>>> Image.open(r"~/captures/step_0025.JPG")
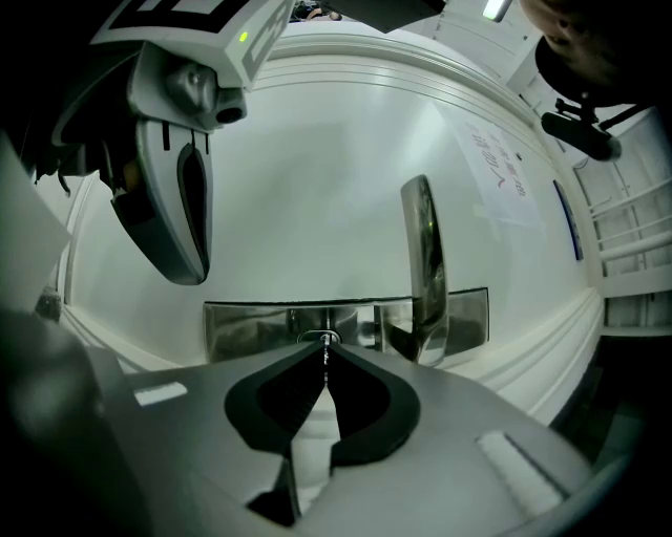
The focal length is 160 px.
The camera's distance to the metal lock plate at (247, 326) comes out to 14.2 cm.
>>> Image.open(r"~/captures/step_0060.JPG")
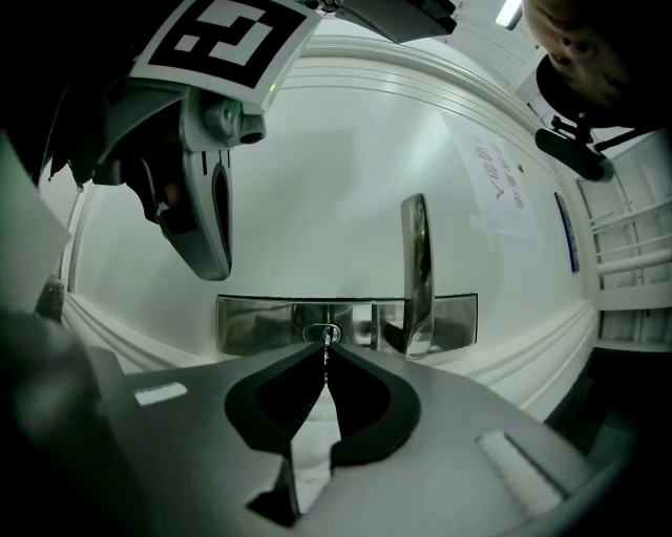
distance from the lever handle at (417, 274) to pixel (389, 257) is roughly 6.8 cm
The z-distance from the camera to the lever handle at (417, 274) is 11.5 cm.
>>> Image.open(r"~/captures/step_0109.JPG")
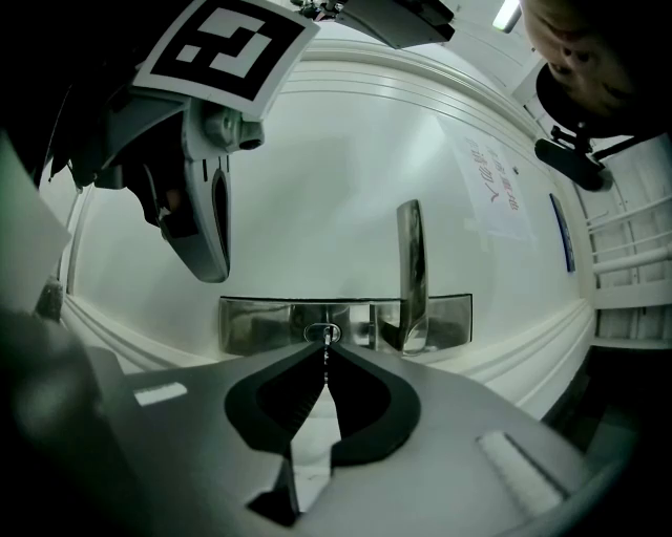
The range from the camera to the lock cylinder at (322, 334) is 16.0 cm.
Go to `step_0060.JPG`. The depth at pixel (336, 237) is 18.2 cm.
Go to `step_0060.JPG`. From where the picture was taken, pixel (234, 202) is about 18.3 cm away.
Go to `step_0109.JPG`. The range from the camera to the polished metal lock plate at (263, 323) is 16.3 cm.
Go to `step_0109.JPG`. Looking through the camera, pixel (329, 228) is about 19.2 cm away.
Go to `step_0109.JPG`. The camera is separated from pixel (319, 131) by 21.5 cm.
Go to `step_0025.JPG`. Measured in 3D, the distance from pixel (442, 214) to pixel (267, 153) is 24.5 cm.
